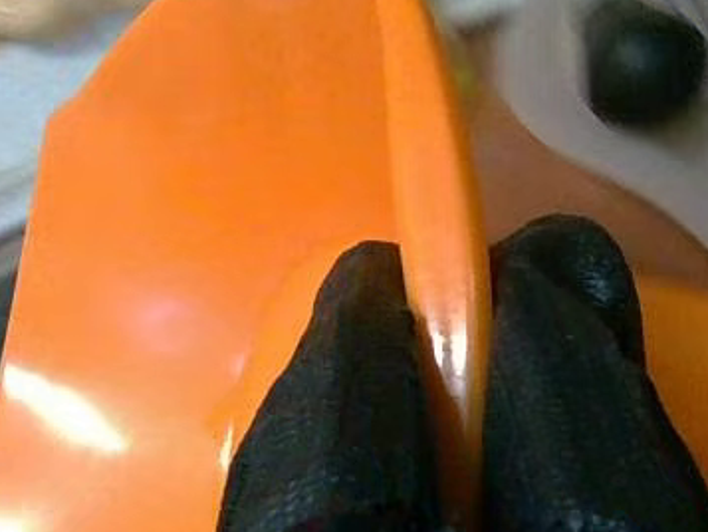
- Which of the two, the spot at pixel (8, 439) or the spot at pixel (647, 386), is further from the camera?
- the spot at pixel (8, 439)
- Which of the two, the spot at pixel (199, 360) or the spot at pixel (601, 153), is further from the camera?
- the spot at pixel (601, 153)
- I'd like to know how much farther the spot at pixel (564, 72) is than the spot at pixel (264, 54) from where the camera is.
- 19.4 cm
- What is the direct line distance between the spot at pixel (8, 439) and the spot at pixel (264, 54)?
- 13.6 cm
